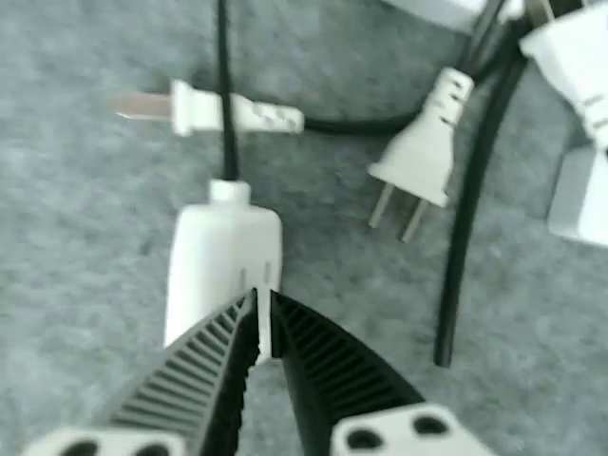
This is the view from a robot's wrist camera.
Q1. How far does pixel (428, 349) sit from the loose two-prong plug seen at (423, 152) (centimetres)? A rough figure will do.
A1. 7

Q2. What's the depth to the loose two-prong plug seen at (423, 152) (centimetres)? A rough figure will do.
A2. 13

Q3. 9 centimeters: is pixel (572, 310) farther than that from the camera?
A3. yes

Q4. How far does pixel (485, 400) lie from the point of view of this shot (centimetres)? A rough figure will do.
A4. 16

